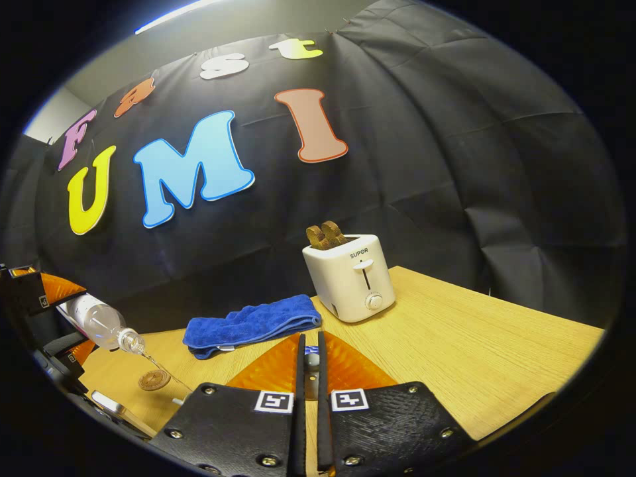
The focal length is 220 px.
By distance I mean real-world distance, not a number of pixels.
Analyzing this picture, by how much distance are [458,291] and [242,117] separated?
2.575 feet

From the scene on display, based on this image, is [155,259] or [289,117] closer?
[155,259]

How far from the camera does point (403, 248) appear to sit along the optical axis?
67.0cm

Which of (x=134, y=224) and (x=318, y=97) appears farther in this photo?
(x=318, y=97)

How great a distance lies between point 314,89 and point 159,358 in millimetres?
1078

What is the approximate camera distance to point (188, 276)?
525 mm

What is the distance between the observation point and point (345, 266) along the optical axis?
36.1 centimetres

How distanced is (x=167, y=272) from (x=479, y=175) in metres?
0.948

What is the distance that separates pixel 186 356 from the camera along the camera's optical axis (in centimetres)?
35.0

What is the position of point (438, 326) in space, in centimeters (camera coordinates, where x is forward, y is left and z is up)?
(26.6, -19.0, -15.4)

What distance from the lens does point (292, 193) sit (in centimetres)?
59.1

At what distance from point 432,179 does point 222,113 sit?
2.322ft

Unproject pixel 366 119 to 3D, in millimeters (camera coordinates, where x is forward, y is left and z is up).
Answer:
(634, -178, 481)

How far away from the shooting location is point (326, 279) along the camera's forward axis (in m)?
0.392

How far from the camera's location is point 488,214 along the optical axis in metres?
0.451

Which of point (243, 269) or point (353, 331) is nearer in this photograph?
point (353, 331)

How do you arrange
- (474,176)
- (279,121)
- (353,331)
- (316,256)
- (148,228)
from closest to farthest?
(353,331), (316,256), (474,176), (148,228), (279,121)

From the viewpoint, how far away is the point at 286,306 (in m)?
0.500

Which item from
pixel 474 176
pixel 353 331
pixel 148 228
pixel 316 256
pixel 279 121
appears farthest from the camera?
pixel 279 121

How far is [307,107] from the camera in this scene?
59.6 cm

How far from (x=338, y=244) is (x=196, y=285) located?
43.0cm

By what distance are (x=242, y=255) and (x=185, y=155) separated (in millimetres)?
395

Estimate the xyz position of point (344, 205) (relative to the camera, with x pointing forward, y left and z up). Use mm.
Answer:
(634, -80, 116)
